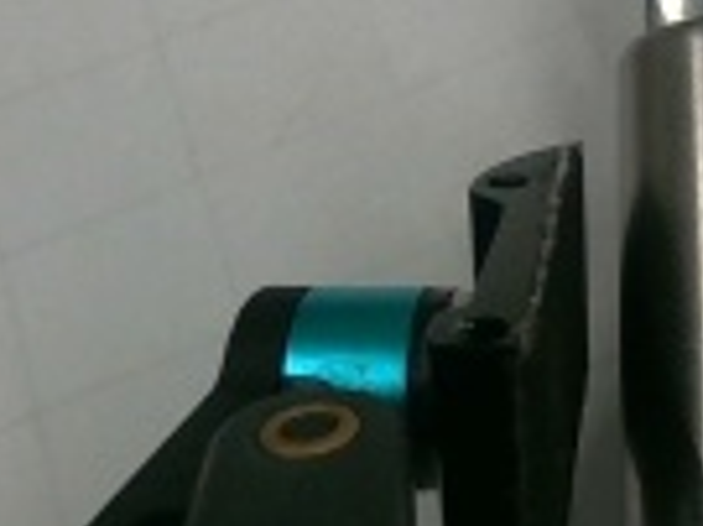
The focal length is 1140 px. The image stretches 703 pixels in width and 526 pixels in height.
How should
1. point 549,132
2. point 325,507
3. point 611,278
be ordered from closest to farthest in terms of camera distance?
point 325,507
point 611,278
point 549,132

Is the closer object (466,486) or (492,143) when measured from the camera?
(466,486)

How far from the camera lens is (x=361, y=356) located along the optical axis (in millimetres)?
75

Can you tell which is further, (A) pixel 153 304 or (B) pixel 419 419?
(A) pixel 153 304

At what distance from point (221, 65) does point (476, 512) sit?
8.5cm

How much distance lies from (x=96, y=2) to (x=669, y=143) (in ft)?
0.289

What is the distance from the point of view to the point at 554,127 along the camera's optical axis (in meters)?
0.128

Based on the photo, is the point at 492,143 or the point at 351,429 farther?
the point at 492,143

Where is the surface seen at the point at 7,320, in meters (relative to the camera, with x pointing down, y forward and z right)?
(0.006, 0.139, -0.036)

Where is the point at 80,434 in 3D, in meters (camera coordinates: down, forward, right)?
(0.018, 0.132, -0.027)

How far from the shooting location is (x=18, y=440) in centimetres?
13.4

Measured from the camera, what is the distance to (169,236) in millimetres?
137

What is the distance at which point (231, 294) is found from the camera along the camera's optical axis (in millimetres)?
132

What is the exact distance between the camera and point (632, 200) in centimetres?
8.9

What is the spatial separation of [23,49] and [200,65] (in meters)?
0.023

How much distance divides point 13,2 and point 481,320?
10.4cm

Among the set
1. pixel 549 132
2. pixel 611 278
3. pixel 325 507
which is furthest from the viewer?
pixel 549 132

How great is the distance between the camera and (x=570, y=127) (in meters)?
0.127

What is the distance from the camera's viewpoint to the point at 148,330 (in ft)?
0.438

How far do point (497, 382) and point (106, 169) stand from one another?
0.085 m

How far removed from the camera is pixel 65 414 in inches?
5.24

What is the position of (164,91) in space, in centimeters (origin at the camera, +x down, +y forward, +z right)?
(-2.1, 14.4, -2.1)
